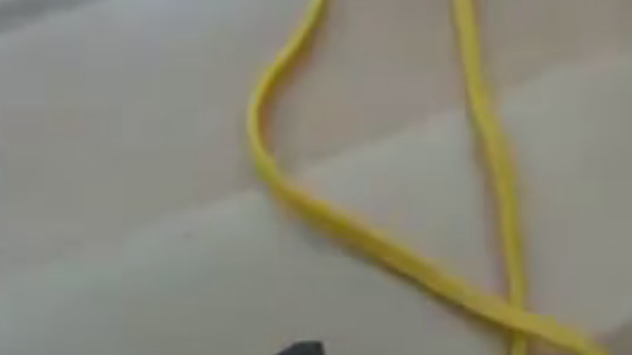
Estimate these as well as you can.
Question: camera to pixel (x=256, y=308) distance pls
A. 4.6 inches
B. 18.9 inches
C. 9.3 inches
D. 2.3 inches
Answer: A.

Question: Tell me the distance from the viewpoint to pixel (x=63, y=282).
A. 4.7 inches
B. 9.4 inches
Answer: A.

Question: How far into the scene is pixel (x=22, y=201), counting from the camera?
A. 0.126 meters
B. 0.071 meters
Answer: A.

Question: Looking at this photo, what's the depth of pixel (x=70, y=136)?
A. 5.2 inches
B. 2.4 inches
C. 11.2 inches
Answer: A.

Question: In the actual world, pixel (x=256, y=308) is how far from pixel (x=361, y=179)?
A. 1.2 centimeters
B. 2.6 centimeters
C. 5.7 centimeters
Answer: B.

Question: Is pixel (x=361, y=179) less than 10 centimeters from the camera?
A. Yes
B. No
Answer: B.

